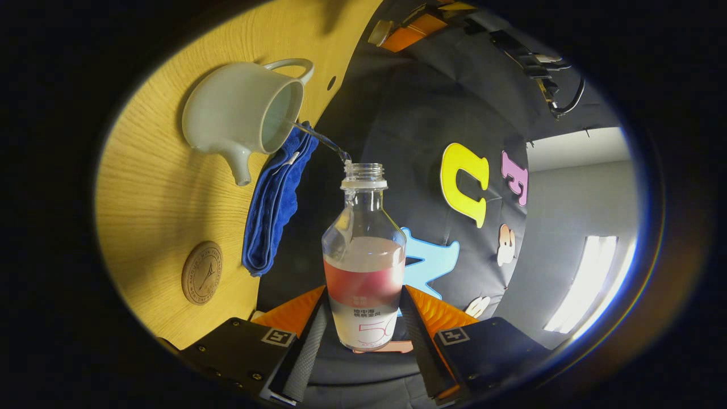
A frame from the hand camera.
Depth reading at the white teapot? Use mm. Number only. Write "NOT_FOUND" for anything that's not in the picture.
64
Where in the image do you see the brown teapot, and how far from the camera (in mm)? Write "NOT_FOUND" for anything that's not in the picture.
NOT_FOUND
